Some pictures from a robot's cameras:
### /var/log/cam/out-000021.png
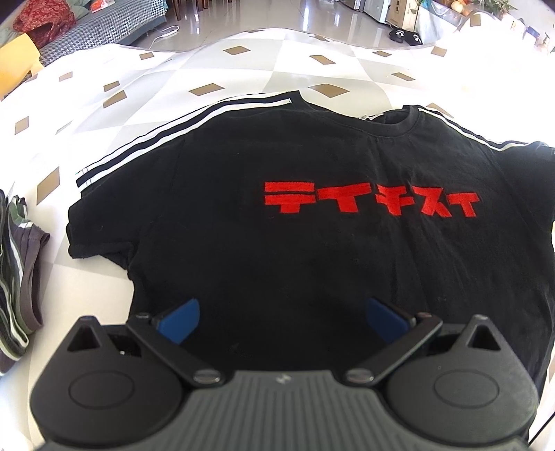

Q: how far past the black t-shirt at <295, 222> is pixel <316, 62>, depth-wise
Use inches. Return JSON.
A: {"answer_in": 8.3}
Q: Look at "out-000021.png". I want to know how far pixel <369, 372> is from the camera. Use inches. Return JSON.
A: {"answer_in": 2.4}
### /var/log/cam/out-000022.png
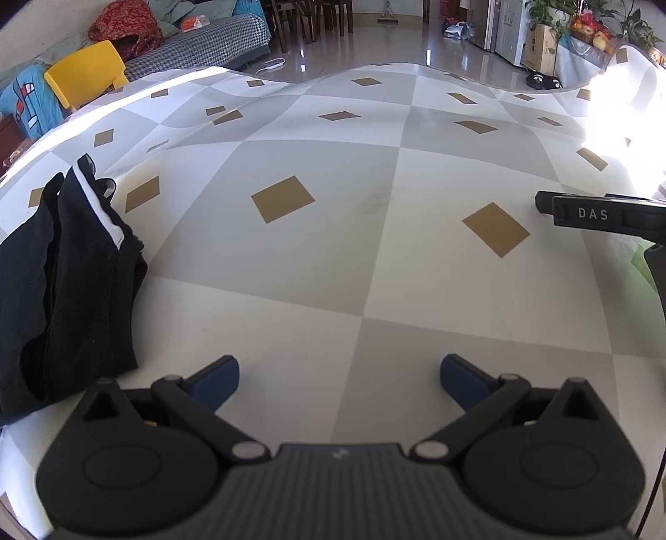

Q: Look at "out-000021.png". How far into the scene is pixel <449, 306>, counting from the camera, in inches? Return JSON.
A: {"answer_in": 6.5}
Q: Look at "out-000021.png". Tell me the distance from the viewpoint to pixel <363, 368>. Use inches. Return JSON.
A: {"answer_in": 2.5}
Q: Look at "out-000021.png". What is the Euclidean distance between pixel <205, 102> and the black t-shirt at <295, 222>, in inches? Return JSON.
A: {"answer_in": 8.4}
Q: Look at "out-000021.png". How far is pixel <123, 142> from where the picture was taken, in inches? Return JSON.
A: {"answer_in": 9.6}
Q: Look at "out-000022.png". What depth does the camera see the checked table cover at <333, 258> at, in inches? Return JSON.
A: {"answer_in": 8.0}
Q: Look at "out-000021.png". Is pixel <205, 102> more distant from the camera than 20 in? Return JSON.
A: {"answer": false}
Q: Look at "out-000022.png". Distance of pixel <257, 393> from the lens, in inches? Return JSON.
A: {"answer_in": 6.0}
